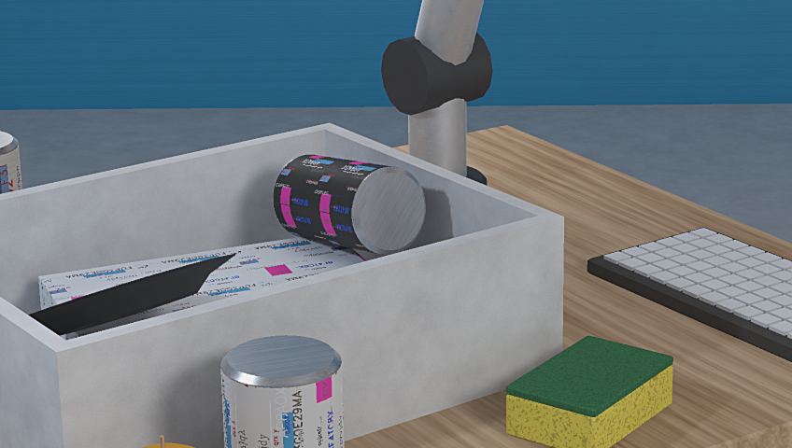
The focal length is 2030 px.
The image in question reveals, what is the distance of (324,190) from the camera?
152.1 cm

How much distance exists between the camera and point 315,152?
5.440 ft

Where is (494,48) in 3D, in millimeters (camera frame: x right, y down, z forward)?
(230, -411, 4728)

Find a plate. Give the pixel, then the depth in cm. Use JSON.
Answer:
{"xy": [128, 298], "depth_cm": 132.8}

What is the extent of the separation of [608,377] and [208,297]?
300 millimetres

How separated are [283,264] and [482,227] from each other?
155 millimetres

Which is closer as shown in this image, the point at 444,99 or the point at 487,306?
the point at 487,306

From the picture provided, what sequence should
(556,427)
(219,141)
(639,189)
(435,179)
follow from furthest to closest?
(219,141)
(639,189)
(435,179)
(556,427)

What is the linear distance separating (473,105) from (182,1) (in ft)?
2.371

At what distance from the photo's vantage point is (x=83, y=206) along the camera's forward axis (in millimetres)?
1543

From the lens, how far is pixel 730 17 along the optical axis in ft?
15.376

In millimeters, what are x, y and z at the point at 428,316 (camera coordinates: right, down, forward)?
(22, 64, 1393)

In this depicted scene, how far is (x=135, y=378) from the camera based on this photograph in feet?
4.150

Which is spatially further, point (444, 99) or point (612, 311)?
point (444, 99)

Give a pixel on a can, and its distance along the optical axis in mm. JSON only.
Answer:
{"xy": [349, 203], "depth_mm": 1490}

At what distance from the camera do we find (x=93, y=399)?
1.251m

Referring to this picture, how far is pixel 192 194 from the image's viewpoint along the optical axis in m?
1.599

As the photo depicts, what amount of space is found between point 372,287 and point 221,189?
0.960ft

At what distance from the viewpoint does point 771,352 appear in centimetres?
150.5
